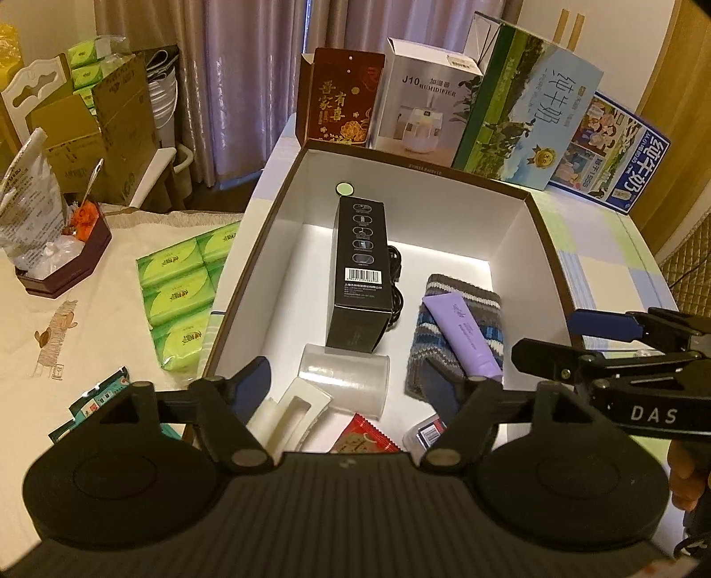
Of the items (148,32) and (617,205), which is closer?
(617,205)

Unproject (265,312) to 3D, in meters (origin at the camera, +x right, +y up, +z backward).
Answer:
(-0.069, -0.026, -0.275)

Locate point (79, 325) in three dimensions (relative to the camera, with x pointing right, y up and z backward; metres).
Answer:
(-0.577, -0.094, -0.538)

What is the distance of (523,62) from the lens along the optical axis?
0.347m

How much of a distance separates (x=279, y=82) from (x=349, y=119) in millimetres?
1035

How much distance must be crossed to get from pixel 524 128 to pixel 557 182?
18.3cm

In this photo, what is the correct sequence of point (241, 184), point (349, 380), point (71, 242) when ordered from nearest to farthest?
point (349, 380) → point (71, 242) → point (241, 184)

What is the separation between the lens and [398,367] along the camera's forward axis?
0.299 metres

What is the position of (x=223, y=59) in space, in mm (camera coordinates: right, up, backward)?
(-524, 943, -1104)

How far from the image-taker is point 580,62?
0.322 metres

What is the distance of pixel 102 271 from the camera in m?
0.628

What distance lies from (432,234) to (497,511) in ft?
1.162

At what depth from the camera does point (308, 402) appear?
220mm

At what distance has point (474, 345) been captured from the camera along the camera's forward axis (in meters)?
0.275

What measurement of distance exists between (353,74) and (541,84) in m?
0.286

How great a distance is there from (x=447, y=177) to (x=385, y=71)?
0.742ft

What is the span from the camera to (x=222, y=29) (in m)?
0.991

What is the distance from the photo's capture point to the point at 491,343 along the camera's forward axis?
0.297m

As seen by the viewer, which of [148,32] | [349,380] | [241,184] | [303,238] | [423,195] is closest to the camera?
[349,380]

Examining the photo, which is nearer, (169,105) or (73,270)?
(73,270)

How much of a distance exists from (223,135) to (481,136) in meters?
1.299

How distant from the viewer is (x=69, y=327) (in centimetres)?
53.2

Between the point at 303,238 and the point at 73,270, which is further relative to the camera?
the point at 73,270
